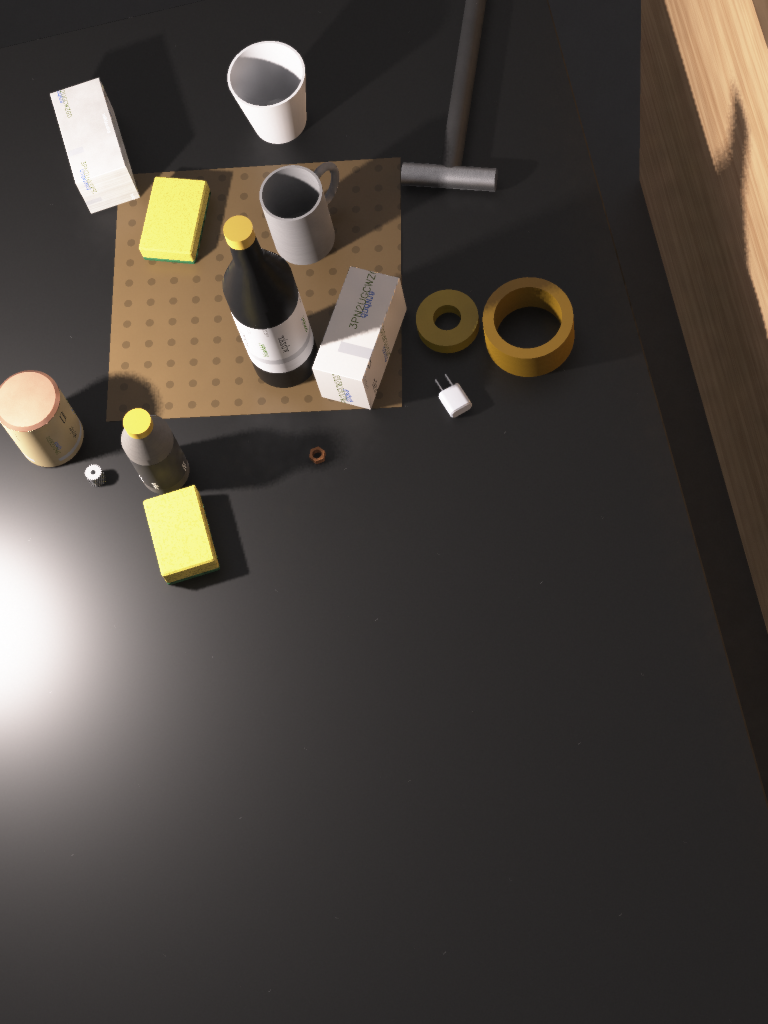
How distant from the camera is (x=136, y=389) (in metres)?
2.28

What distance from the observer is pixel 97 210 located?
7.770ft

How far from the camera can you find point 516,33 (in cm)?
239.5

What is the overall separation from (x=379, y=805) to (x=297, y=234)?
651 mm

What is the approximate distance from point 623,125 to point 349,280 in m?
1.07

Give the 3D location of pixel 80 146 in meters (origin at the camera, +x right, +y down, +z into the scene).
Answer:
(-0.355, -0.428, 2.321)

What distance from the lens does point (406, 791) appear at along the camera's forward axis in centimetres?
207.4

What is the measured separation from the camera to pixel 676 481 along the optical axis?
2164 millimetres

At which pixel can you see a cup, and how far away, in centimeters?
(270,85), 237.4 centimeters

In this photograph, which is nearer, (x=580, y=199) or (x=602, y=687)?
(x=602, y=687)

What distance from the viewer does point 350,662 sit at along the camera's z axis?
6.996 ft

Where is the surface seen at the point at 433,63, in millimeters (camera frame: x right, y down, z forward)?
(60, -541, 2393)

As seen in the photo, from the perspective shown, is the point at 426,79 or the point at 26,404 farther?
the point at 426,79

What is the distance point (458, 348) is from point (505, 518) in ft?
0.69

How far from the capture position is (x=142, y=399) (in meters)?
2.27

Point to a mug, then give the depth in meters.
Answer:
[297,200], 2.309 meters

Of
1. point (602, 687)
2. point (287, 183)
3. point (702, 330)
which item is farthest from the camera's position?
point (702, 330)

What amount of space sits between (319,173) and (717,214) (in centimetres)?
51.6

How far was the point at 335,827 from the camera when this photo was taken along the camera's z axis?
206.9cm
